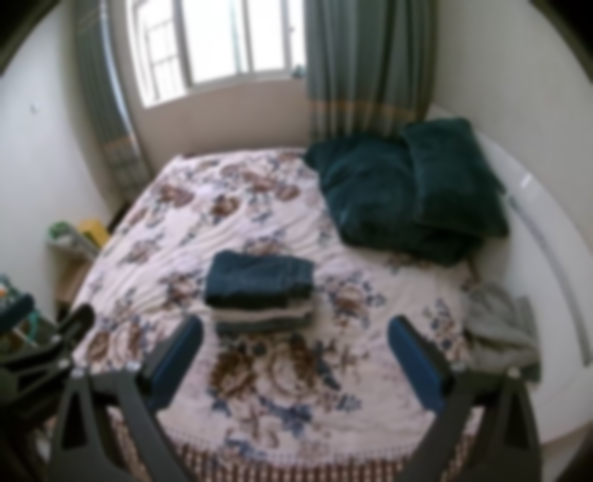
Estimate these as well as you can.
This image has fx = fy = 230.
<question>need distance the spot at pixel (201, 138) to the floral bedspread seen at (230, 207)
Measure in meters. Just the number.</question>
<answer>1.13</answer>
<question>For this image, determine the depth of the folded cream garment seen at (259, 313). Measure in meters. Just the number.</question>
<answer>0.65</answer>
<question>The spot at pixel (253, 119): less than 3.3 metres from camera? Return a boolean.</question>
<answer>true</answer>
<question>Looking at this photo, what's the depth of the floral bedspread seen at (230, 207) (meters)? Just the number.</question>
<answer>1.11</answer>
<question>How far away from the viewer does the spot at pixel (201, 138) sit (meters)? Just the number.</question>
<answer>1.74</answer>
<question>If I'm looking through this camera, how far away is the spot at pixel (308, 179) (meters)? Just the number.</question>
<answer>1.25</answer>
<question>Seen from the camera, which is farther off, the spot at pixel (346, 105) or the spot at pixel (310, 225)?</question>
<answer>spot at pixel (346, 105)</answer>
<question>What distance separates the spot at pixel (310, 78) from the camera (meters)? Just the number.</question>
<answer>1.26</answer>
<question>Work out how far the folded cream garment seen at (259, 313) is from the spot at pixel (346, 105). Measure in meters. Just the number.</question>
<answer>1.52</answer>
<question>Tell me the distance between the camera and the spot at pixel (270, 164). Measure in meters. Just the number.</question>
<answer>1.39</answer>
